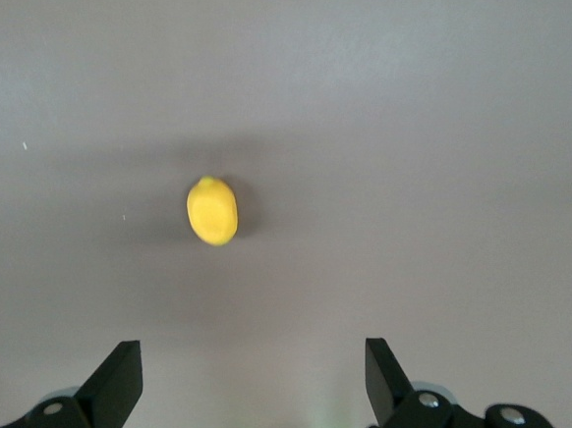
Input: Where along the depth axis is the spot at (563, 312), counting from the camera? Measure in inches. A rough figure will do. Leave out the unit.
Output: 22
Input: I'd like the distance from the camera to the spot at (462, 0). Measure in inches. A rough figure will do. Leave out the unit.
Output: 18
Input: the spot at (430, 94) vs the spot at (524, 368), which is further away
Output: spot at (524, 368)
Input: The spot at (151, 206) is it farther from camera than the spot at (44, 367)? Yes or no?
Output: no
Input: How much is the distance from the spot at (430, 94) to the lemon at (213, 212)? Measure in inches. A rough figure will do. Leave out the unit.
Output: 12
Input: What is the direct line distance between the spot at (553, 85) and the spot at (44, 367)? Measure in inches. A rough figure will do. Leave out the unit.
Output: 33
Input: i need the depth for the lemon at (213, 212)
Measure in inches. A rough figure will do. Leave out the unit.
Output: 18
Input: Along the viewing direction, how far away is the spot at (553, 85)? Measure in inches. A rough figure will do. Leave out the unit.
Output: 19
